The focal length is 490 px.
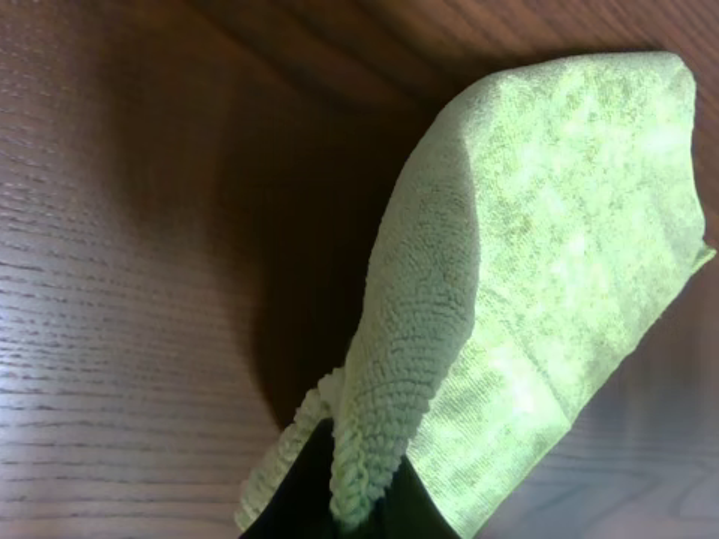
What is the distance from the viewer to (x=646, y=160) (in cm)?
27.5

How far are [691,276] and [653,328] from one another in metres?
0.048

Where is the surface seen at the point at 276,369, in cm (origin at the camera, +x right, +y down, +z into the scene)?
(-3.5, 4.2, 20.2)

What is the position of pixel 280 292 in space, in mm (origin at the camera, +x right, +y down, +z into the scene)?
(-32, 9, 194)

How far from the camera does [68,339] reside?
0.523 ft

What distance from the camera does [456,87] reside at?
20.8 centimetres

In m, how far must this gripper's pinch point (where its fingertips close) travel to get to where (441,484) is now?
0.190

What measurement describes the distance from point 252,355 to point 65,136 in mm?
102

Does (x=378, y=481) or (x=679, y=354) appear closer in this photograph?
(x=378, y=481)

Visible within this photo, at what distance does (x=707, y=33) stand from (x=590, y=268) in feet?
0.498

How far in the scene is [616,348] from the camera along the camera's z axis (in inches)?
12.43

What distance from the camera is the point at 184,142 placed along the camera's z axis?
0.528 ft

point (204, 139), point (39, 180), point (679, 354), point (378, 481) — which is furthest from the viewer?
point (679, 354)

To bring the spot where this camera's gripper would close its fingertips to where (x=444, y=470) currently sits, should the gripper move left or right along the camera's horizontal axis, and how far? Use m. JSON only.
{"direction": "right", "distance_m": 0.048}

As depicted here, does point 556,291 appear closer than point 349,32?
No

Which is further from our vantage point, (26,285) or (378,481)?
(26,285)

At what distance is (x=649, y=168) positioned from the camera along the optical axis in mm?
279

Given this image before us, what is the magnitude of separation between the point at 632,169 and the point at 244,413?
241 mm

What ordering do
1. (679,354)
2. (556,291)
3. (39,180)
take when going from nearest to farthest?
(39,180), (556,291), (679,354)

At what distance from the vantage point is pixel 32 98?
137 millimetres

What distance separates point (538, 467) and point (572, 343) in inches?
3.71

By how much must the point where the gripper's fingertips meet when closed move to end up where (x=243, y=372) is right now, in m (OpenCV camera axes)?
(-0.044, 0.008, 0.100)

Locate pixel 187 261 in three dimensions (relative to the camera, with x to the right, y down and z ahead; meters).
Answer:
(-0.061, -0.003, 0.172)

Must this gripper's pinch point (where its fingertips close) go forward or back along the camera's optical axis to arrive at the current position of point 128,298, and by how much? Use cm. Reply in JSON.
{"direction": "forward", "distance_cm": 7.0}

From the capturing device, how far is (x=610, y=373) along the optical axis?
32.4cm

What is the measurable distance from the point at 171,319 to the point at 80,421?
0.047m

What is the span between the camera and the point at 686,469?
0.443 m
